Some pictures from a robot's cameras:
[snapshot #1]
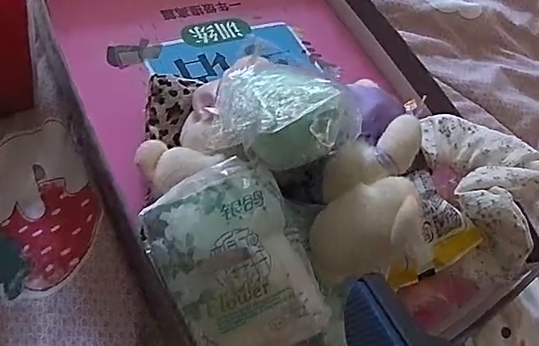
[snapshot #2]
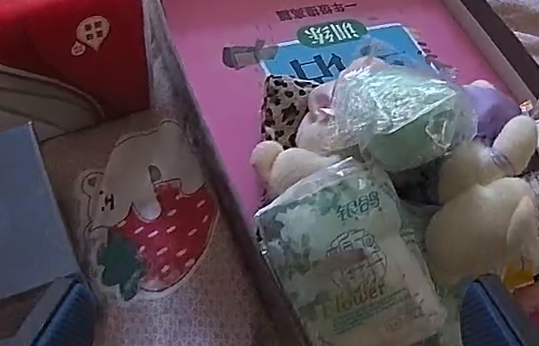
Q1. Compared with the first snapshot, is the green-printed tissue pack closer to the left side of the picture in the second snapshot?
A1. no

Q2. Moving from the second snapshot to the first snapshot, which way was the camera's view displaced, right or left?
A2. right

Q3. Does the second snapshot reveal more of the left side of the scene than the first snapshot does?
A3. yes

